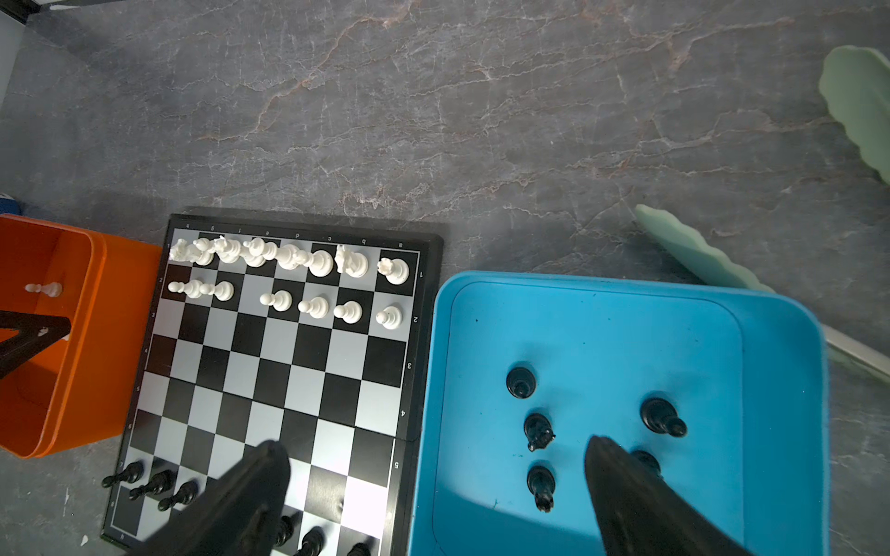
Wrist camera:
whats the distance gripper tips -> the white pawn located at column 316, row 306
17.4 cm

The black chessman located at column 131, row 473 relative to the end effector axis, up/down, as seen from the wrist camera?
down 17.7 cm

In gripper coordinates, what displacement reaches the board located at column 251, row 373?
left 14.9 cm / down 9.7 cm / forward 13.7 cm

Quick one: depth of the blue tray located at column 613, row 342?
20.6 cm

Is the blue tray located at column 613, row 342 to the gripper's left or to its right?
right

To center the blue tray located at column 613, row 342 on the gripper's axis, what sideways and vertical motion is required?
right 12.0 cm / down 4.3 cm

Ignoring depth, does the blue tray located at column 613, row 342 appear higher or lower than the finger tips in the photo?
higher

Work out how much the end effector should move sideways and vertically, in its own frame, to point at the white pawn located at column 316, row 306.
left 8.8 cm / down 4.0 cm

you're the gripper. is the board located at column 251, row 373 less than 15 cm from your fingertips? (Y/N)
N

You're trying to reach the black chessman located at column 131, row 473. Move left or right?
left

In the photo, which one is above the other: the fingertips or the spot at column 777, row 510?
the fingertips

